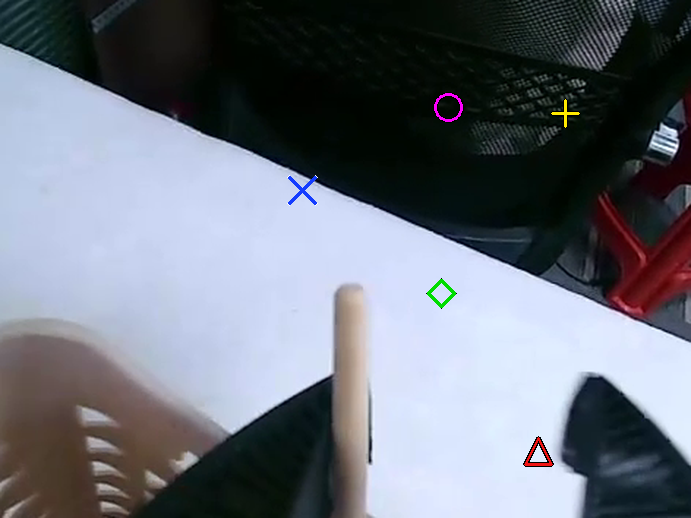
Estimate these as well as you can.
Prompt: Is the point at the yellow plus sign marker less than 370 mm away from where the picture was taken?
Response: no

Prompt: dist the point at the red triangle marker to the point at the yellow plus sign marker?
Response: roughly 383 mm

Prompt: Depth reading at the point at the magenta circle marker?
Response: The camera is 604 mm from the point at the magenta circle marker.

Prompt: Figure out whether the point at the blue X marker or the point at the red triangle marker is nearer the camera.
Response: Looks like the point at the red triangle marker.

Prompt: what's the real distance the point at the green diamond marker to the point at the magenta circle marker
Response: I get 313 mm.

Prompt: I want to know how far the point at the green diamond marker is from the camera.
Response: About 337 mm from the camera.

